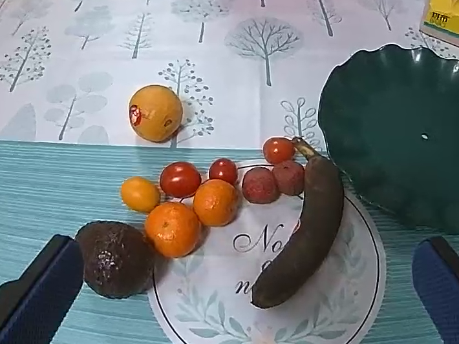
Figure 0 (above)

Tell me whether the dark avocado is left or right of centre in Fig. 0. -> left
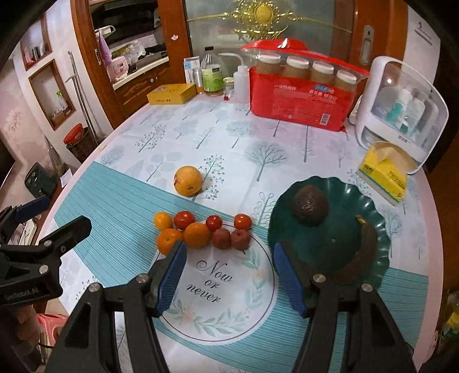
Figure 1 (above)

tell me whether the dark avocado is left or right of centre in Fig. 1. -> right
